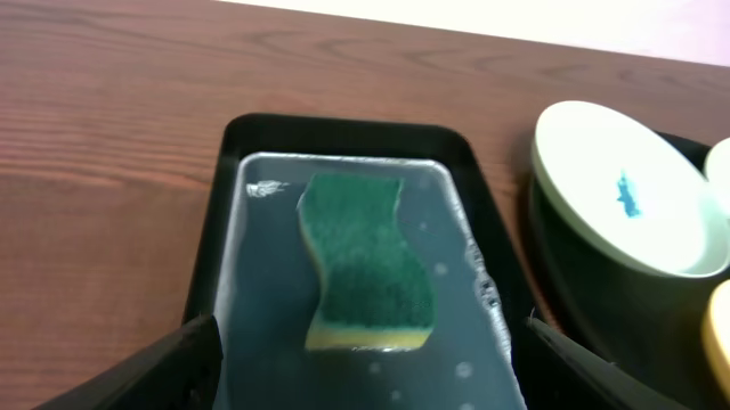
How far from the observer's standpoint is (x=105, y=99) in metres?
0.324

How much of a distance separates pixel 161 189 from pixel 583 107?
1.257ft

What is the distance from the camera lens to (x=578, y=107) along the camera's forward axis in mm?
359

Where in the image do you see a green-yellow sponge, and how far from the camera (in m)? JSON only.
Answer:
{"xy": [367, 261], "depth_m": 0.220}

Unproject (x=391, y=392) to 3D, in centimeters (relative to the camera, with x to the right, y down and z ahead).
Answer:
(1.2, 9.9, 19.5)

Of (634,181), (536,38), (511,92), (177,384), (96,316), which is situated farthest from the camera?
(536,38)

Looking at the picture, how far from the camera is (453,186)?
0.305 meters

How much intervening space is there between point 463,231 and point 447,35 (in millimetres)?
378

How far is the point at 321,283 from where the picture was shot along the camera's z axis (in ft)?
0.713

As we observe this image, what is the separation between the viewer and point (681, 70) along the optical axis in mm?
608

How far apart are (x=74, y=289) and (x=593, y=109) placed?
44.5cm

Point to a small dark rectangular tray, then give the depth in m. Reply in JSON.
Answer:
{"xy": [218, 229], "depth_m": 0.238}

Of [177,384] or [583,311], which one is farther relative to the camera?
[583,311]

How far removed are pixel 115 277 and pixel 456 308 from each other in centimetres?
20.9

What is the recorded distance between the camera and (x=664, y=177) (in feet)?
1.145

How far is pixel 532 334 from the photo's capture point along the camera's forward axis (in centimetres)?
8.7

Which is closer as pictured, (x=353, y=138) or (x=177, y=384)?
(x=177, y=384)

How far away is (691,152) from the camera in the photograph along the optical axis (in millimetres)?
393

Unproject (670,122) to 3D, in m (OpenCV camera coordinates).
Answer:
(0.392, -0.108, 0.475)
